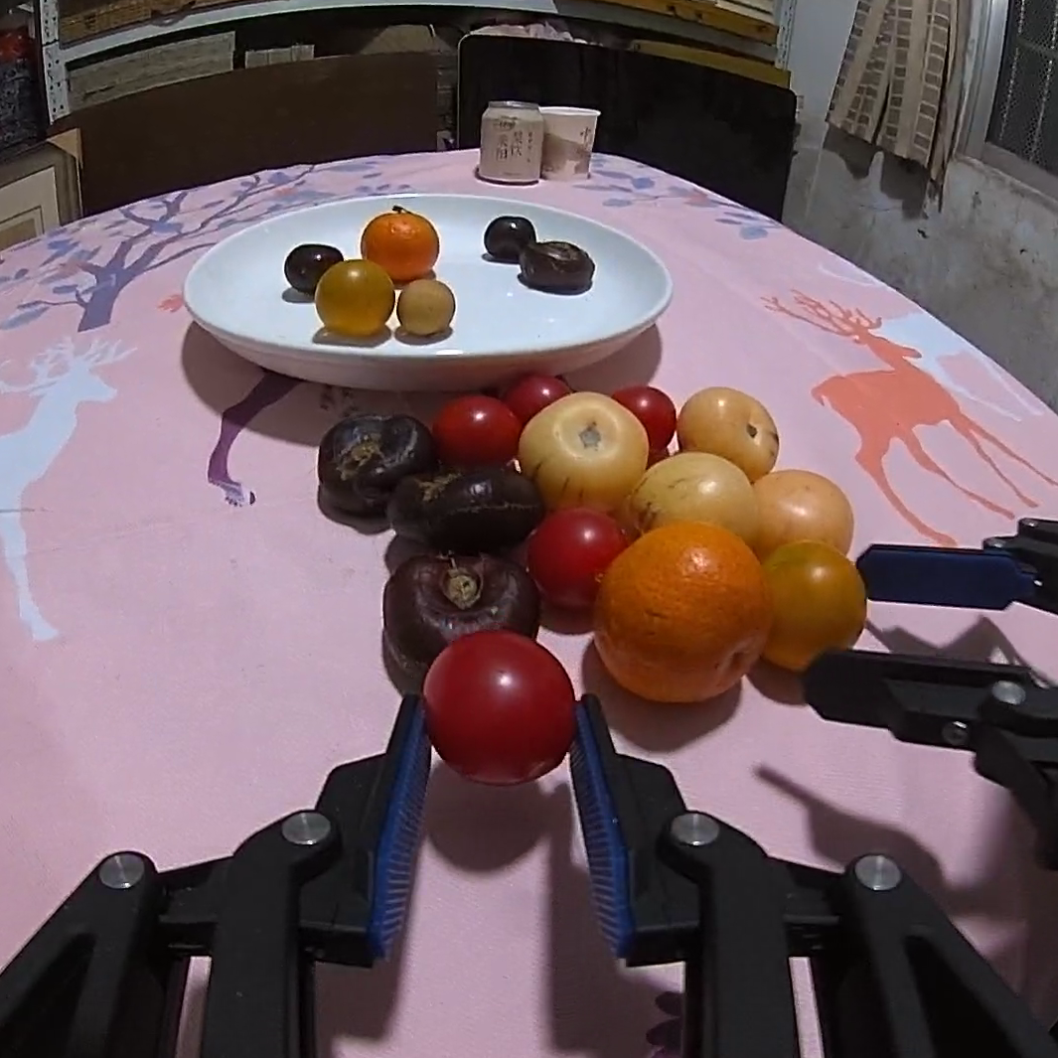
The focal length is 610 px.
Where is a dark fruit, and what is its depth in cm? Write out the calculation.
Pixel: (366, 454)
Endpoints: (317, 464), (436, 464)
Apparent size = 436 - 317 = 119 px
Physical size ≈ 4.0 cm
Distance from the camera = focal length × physical size / apparent size = 610 × 4.0 / 119 = 20.5 cm
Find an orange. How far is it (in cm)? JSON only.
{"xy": [680, 606], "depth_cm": 13.4}
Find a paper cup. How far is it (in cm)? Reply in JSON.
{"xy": [569, 126], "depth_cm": 52.5}
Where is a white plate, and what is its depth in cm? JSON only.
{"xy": [509, 329], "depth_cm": 29.1}
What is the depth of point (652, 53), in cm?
113.2
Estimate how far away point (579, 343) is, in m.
0.221
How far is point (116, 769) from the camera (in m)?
0.131
